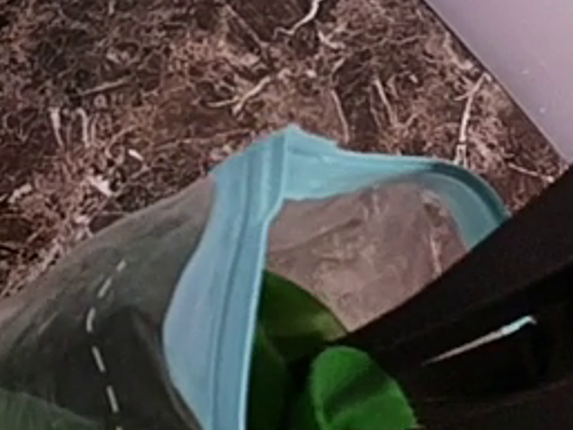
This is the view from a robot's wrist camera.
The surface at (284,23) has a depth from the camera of 541mm.
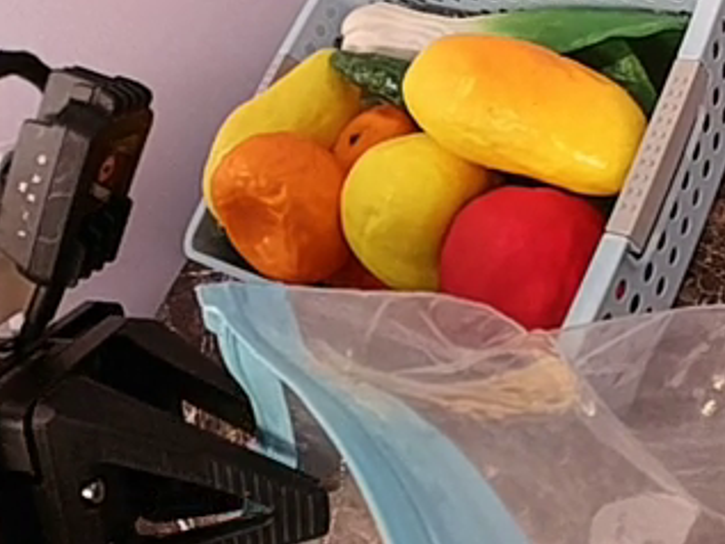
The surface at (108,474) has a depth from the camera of 200mm.
